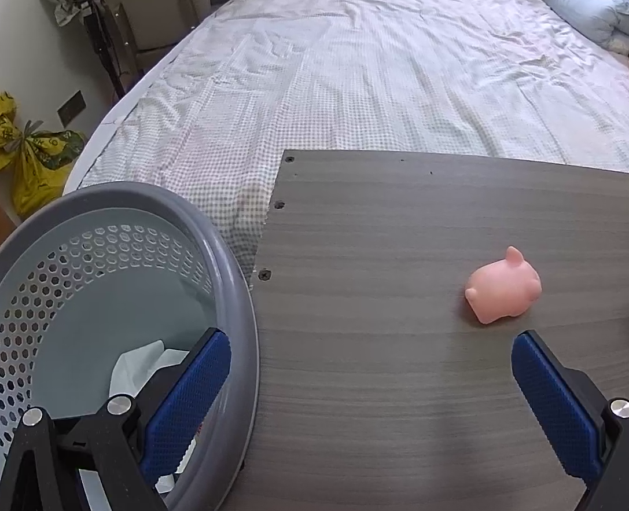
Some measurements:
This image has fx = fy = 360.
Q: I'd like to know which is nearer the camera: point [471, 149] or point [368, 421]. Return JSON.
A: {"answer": "point [368, 421]"}
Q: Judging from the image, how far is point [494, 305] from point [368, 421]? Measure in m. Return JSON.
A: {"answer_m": 0.089}
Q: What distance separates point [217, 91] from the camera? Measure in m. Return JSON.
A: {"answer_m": 0.533}
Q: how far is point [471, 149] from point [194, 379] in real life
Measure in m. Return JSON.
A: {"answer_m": 0.423}
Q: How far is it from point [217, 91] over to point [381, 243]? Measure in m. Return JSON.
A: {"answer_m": 0.457}
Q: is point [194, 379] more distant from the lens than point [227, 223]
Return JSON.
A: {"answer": false}
